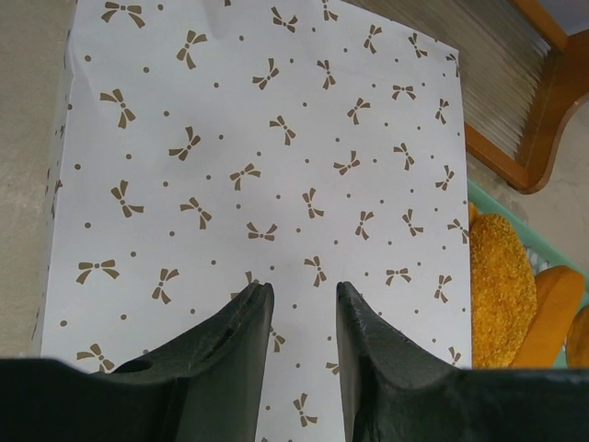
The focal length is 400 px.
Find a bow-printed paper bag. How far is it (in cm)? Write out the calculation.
Position in the image: (258, 160)
Edges: (46, 220), (466, 220)
Apparent size = 466 - 46 = 420 px
Real size ≈ 24.0 cm
Depth = focal length * real size / apparent size = 400 * 24.0 / 420 = 22.9 cm
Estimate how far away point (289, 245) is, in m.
0.23
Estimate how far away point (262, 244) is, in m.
0.23
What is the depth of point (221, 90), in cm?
20.6
